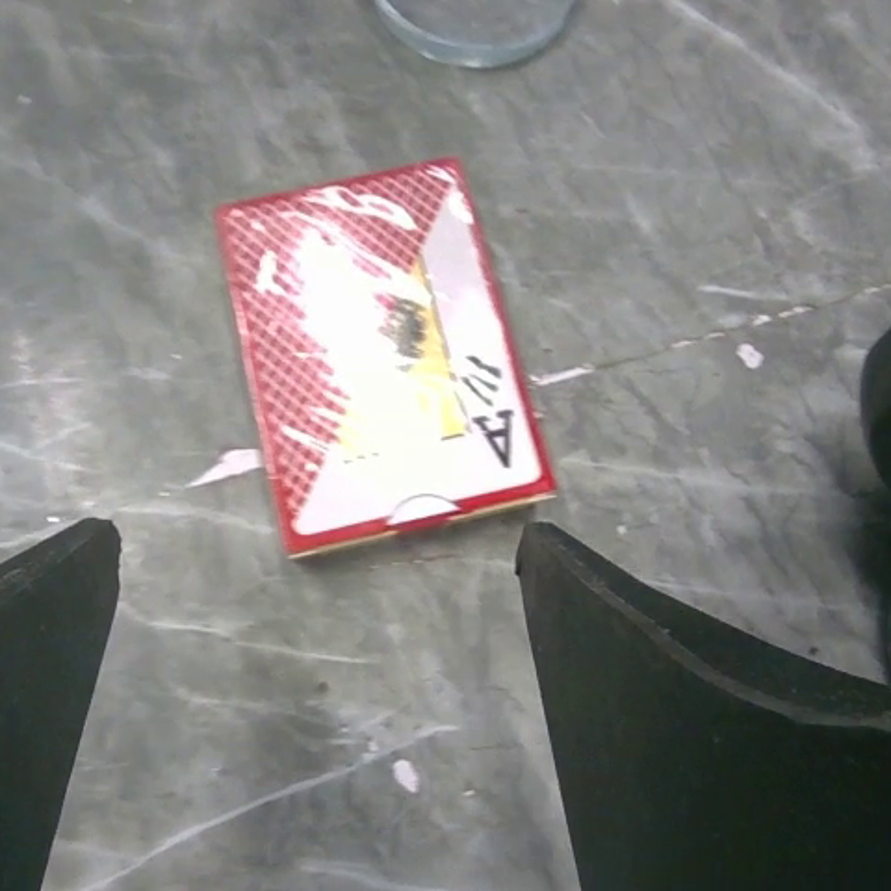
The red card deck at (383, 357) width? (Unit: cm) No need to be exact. 6 cm.
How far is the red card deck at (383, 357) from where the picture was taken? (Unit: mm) 195 mm.
